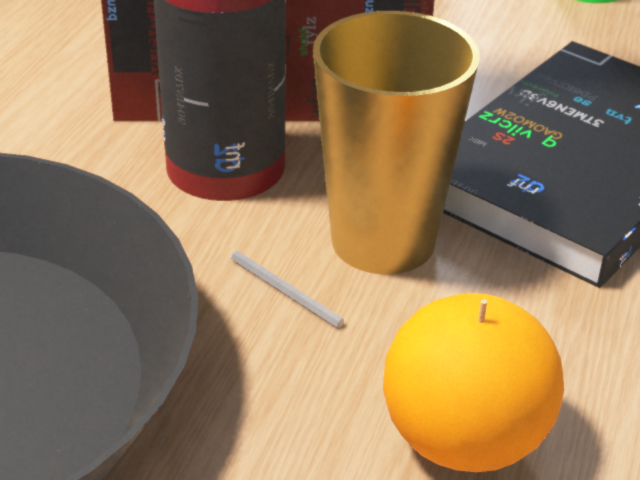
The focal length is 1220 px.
The true width of the cup is six centimetres.
From the driver bit @ 288,289 to the cup @ 390,132 it is ten centimetres.
Between the book and the cup, the greater distance from the camera belongs to the book.
